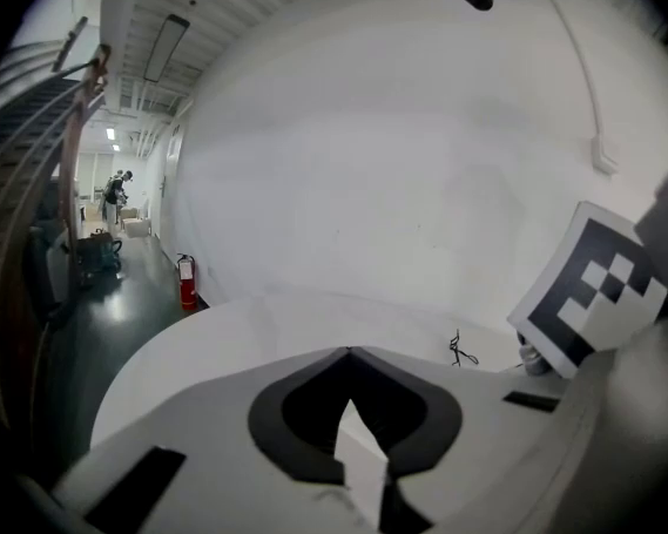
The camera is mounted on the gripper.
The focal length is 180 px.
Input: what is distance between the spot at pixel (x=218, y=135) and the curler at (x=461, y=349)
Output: 153.6cm.
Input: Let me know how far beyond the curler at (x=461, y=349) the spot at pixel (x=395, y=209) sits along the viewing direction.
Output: 16.6cm.
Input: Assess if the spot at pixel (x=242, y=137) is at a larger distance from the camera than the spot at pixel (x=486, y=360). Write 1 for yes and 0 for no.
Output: 1
